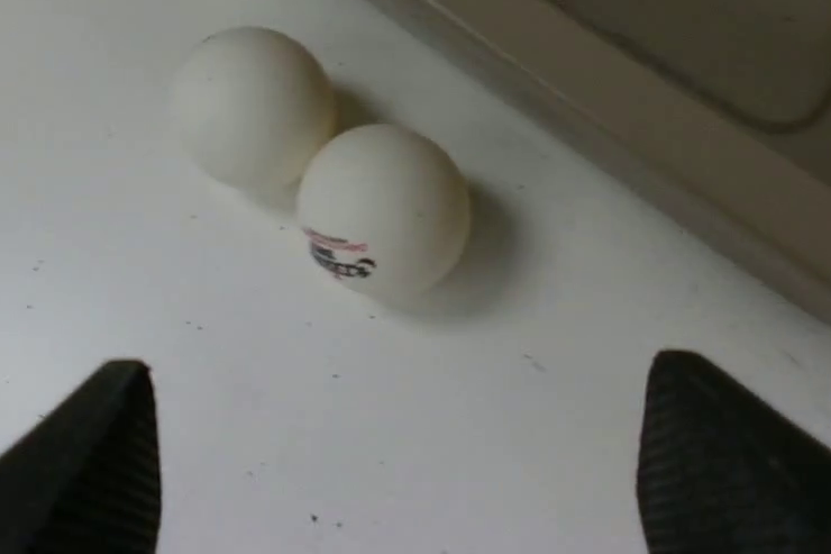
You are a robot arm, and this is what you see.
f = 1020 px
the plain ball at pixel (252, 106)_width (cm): 4
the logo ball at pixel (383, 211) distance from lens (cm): 22
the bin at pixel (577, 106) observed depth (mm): 173
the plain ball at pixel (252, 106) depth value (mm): 237
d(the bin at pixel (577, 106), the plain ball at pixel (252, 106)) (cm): 9
